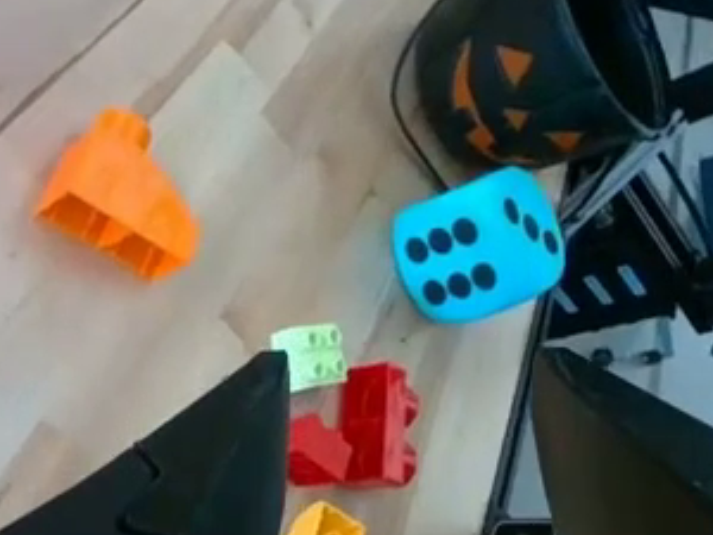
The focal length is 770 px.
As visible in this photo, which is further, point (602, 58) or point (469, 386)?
point (602, 58)

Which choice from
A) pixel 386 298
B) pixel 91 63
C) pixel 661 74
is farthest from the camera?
pixel 661 74

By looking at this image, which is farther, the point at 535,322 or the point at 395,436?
the point at 535,322

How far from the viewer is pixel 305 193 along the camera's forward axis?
45.5 cm

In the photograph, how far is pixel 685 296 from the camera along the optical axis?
83.3 centimetres

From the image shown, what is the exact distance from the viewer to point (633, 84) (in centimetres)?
59.3

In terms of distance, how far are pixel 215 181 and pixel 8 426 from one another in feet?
0.54

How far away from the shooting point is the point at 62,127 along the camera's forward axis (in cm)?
34.7

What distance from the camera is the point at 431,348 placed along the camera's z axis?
0.50 metres

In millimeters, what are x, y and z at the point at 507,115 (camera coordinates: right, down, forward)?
(103, -104, 522)

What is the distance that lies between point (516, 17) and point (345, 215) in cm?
16.8

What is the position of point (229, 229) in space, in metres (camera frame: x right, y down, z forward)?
(-0.067, -0.020, 0.403)

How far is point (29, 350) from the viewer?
1.015ft

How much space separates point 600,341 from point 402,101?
7.286 feet

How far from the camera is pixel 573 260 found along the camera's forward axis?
840 millimetres

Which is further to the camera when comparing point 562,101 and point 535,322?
point 535,322

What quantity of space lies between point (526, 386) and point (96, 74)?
14.67 inches

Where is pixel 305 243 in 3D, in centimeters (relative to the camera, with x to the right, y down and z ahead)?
(-2.9, -1.4, 44.3)

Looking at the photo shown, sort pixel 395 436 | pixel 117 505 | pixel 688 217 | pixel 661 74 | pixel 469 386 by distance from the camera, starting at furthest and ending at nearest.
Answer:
pixel 688 217, pixel 661 74, pixel 469 386, pixel 395 436, pixel 117 505

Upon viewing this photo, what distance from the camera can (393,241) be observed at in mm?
494

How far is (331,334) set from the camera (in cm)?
40.9

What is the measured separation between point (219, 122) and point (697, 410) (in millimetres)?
3003

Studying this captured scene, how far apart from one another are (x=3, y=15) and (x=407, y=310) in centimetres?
28.4
